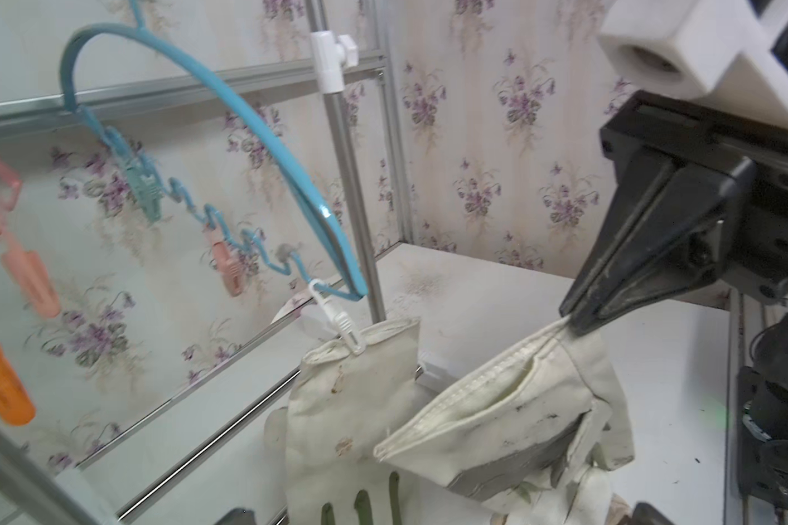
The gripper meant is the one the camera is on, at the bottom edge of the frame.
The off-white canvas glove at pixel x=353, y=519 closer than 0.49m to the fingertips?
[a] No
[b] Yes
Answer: [b]
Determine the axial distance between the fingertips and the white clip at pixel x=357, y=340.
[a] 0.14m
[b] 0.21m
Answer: [b]
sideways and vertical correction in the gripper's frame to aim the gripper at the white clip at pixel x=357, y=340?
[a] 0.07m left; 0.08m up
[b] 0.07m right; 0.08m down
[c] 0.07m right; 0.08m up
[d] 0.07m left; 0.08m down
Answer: [d]
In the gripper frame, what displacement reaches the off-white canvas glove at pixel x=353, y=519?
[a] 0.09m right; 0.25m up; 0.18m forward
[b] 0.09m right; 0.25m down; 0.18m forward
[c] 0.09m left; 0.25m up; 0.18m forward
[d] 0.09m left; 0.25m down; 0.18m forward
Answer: [d]
